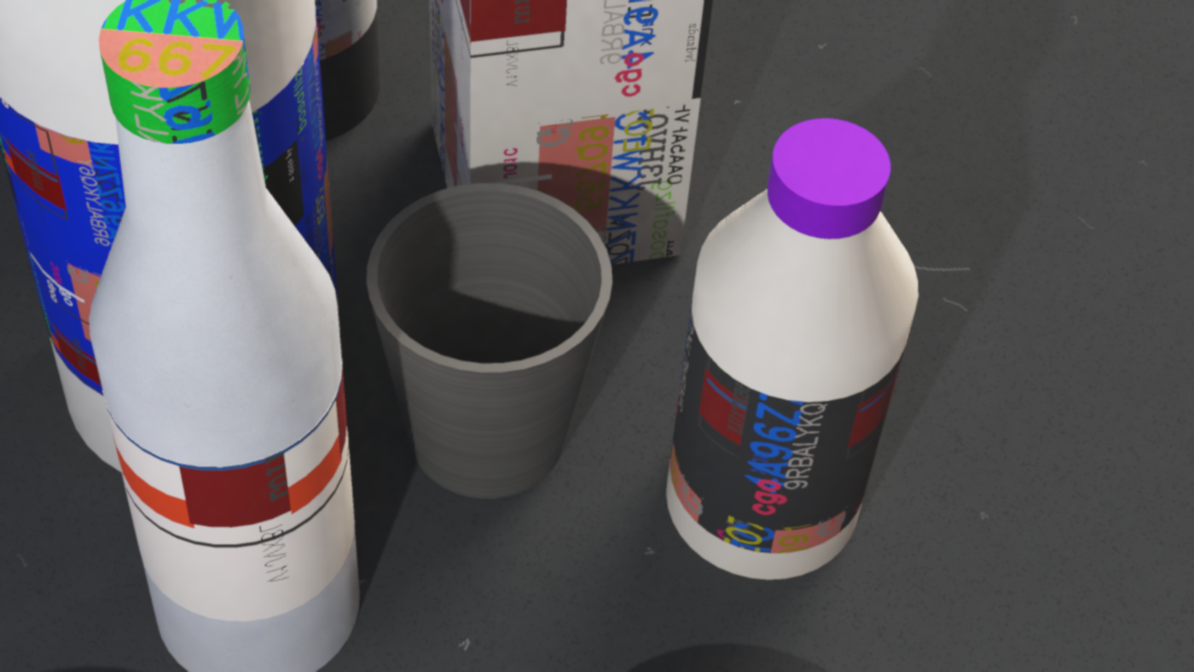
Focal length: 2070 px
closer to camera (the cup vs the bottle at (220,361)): The bottle
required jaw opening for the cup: 0.065 m
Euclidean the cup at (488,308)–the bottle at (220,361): 0.175 m
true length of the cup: 0.095 m
